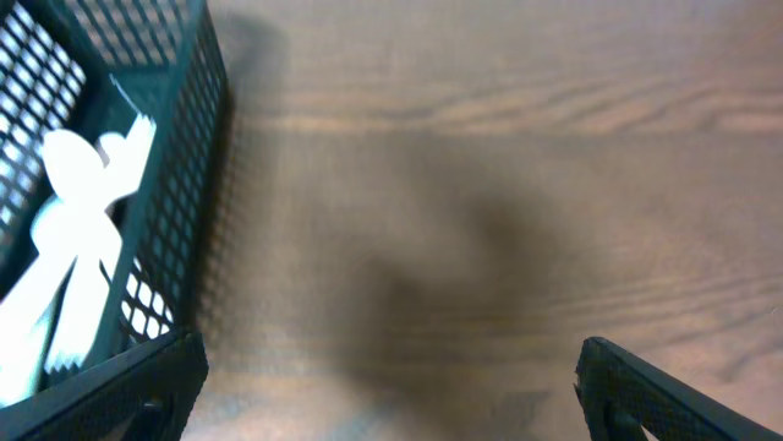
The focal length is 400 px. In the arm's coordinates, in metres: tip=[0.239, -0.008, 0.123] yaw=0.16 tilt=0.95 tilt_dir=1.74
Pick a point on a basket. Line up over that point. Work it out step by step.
Basket: pixel (86, 44)
Going straight down, the gripper lands at: (390, 410)
Gap right in the picture ≈ -0.223 m
Gap up in the picture ≈ 0.235 m
Picture right, in the arm's axes = (cos(yaw), sin(yaw)) = (cos(0.16), sin(0.16)) = (0.987, 0.159)
Picture up, in the arm's axes = (-sin(yaw), cos(yaw)) = (-0.159, 0.987)
Move = gap right * picture right + gap up * picture up = -0.223 * (0.987, 0.159) + 0.235 * (-0.159, 0.987) = (-0.257, 0.196) m
Goal = tip + move = (0.239, -0.008) + (-0.257, 0.196) = (-0.018, 0.188) m
Length of the move = sqrt((-0.257)^2 + 0.196^2) = 0.323 m
Lined up already (within 0.02 m)? 0.323 >= 0.02, so no
